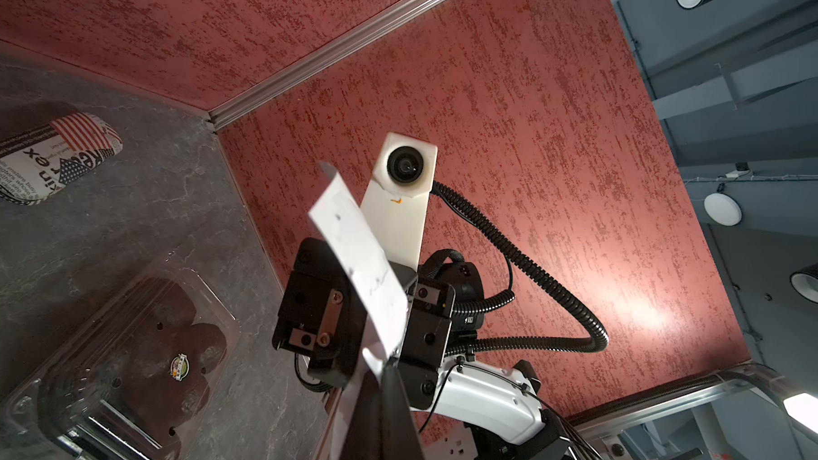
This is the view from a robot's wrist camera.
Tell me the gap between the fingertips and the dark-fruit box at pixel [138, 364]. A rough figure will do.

12 inches

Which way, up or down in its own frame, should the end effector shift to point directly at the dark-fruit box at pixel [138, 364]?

down

